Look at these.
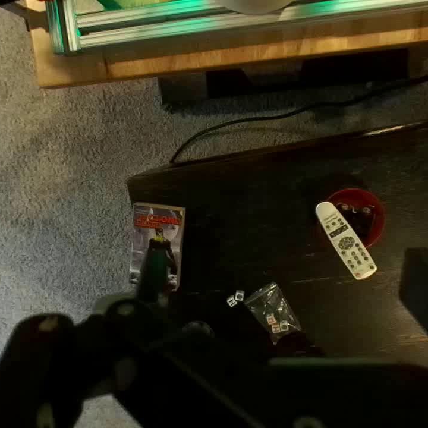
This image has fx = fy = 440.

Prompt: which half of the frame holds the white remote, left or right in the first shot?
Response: right

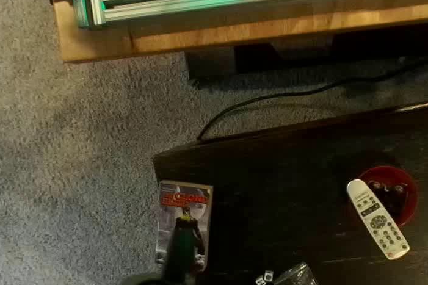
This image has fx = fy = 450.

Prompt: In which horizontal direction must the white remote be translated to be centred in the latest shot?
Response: left

